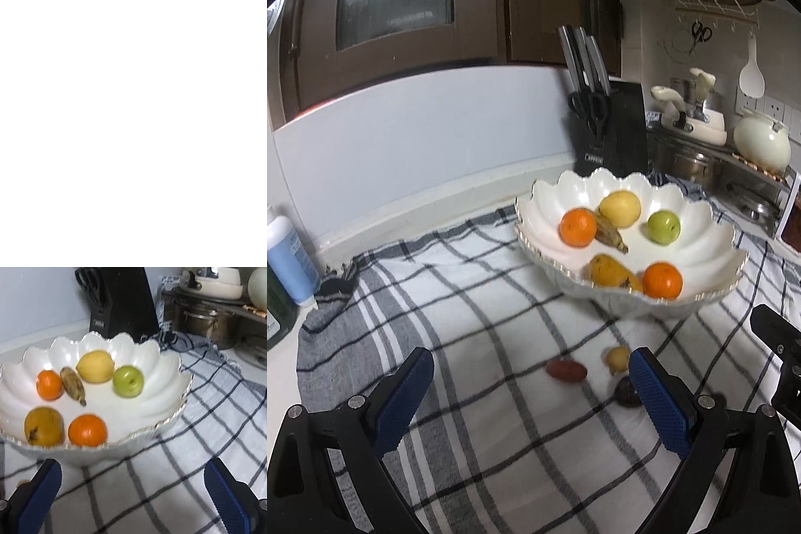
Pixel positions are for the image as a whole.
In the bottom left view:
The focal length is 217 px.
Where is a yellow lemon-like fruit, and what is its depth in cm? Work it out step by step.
Location: (95, 366)
Edges: (87, 352), (104, 382)
Apparent size = √((104 − 87)² + (382 − 352)²) = 34 px
Physical size ≈ 5.6 cm
Depth = focal length × physical size / apparent size = 217 × 5.6 / 34 = 35.7 cm
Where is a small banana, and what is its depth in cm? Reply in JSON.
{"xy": [72, 384], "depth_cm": 32.2}
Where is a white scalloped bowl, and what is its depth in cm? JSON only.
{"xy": [164, 370], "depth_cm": 33.4}
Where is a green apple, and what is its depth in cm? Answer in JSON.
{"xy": [128, 380], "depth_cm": 31.6}
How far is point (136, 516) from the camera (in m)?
0.193
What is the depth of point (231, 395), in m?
0.348
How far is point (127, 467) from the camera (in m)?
0.242
